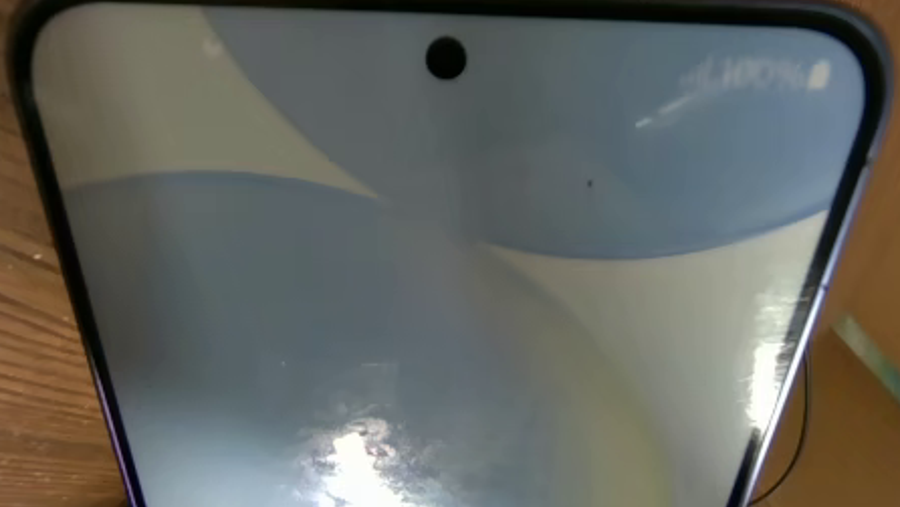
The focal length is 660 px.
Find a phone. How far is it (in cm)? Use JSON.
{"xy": [448, 211], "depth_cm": 6.3}
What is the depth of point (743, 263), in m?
0.063
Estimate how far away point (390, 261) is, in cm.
6.6
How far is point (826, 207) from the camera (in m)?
0.061
